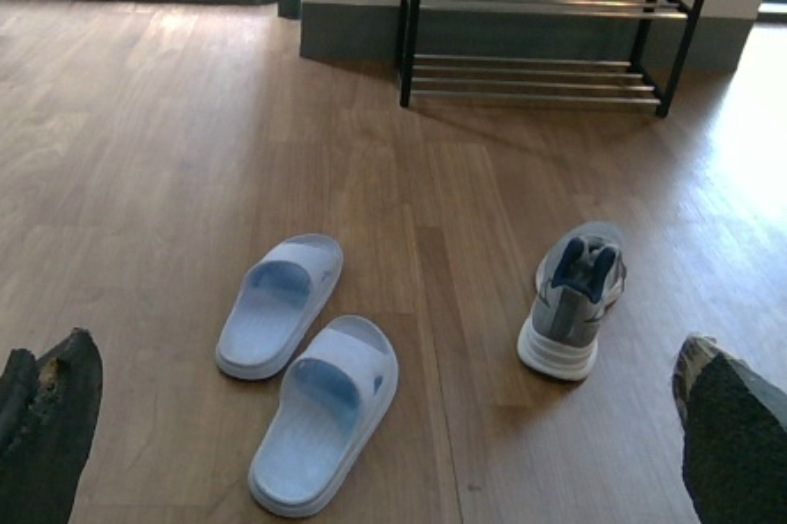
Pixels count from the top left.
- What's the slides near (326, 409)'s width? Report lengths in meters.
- I'd put it at 0.097 meters.
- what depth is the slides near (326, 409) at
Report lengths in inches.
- Estimated at 26.5 inches.
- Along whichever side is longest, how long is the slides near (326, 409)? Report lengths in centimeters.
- About 21.2 centimeters.
